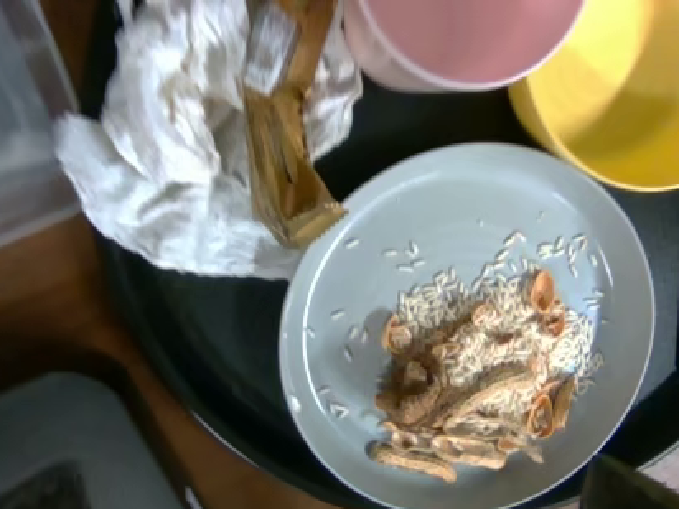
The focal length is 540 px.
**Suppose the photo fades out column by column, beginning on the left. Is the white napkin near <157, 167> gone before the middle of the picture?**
yes

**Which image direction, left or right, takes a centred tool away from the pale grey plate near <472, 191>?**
left

